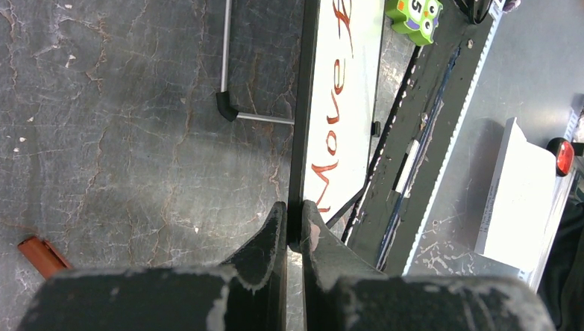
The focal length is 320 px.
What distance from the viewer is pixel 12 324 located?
0.216 m

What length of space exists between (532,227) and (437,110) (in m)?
0.334

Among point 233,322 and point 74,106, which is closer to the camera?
point 233,322

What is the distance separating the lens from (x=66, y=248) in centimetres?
22.6

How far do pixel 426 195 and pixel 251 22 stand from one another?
1.003ft

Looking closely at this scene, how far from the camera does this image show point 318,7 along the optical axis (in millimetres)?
127

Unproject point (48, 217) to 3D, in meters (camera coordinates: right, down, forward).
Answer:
(-0.164, 0.035, 0.219)

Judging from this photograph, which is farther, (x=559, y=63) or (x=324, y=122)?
(x=559, y=63)

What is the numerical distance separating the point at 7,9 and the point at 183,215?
0.563 ft

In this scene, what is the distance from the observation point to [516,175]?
501 millimetres

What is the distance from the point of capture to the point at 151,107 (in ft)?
0.796

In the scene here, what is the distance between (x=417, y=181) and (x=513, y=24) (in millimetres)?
307

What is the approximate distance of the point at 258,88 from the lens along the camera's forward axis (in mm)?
284

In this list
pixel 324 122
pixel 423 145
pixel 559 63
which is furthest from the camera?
pixel 559 63

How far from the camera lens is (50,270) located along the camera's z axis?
0.216m

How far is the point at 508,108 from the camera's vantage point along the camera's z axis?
1.666ft

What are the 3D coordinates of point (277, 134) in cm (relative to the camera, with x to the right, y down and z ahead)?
(-1.3, -2.8, 30.1)

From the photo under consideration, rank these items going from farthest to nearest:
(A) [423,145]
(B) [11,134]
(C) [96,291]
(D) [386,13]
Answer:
(A) [423,145], (D) [386,13], (B) [11,134], (C) [96,291]

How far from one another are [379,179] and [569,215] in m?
0.654

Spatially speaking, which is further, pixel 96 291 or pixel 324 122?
pixel 324 122

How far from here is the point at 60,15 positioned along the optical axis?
0.208 m

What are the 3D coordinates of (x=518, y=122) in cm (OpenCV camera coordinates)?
(38.2, -7.3, 53.0)

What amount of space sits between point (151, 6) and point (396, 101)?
0.269 m
